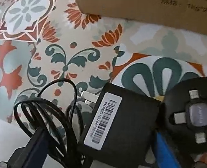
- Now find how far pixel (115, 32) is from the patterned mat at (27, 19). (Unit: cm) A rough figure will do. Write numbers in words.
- twelve centimetres
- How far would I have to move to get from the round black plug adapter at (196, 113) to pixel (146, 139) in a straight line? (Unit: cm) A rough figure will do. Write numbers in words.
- four centimetres
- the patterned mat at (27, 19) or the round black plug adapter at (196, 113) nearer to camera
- the round black plug adapter
